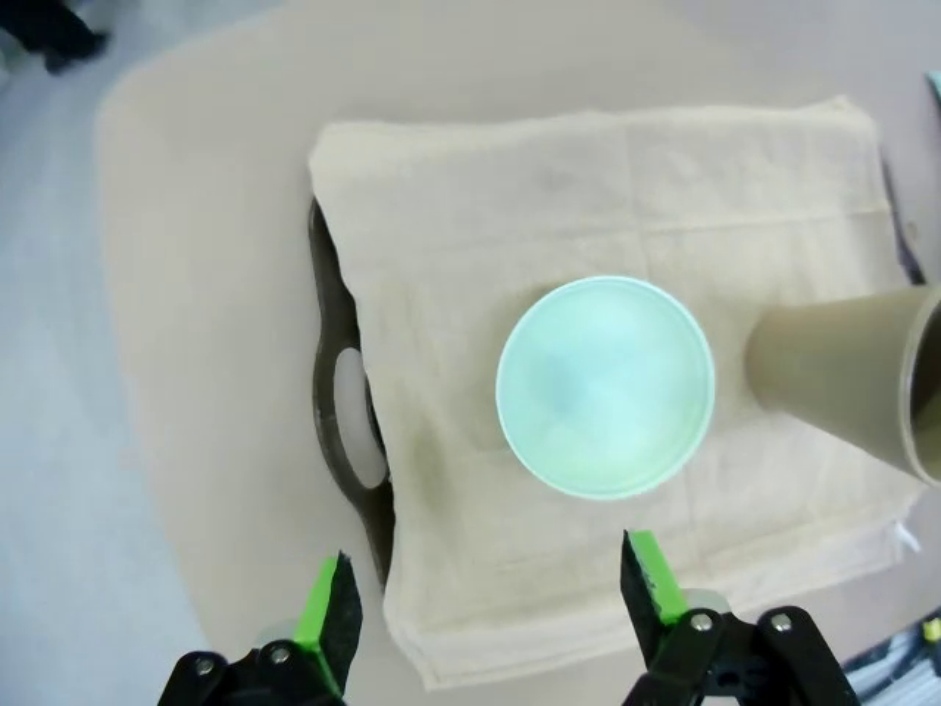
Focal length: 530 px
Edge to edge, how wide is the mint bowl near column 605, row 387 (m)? Maybe 0.118 m.
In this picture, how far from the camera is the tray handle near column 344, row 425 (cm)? 31.8 cm.
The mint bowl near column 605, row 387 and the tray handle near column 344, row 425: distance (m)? approx 0.157 m
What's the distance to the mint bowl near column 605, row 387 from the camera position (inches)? 11.8 in or so.
